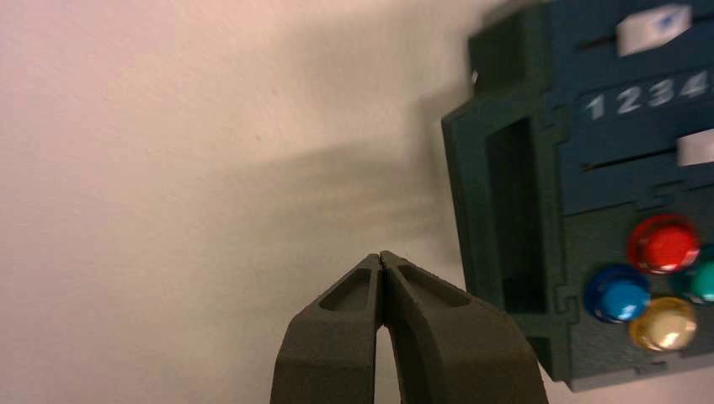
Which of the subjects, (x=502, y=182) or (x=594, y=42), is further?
(x=502, y=182)

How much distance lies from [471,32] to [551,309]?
18.6cm

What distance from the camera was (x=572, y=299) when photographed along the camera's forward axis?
20.0 centimetres

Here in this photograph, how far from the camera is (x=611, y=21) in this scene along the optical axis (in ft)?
0.54

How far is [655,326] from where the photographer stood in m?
0.20

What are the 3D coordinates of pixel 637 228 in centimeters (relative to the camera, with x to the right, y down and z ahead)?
(14.7, 1.4, 18.8)

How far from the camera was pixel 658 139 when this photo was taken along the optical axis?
178 millimetres

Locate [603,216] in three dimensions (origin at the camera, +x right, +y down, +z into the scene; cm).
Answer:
(12.8, 0.7, 18.7)

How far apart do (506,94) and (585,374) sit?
17.0 cm

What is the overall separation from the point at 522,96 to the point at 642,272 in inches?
4.63

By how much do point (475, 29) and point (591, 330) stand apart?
20.5 cm

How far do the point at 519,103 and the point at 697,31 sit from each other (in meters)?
0.08

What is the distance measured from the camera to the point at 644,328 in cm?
19.8

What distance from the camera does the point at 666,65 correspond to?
0.17m

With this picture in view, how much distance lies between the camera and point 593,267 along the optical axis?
0.20 meters

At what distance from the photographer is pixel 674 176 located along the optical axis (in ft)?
0.60

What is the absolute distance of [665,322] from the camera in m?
0.20

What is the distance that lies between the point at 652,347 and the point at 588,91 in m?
0.15

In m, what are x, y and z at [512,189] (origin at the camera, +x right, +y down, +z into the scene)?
(0.089, -0.007, 0.207)
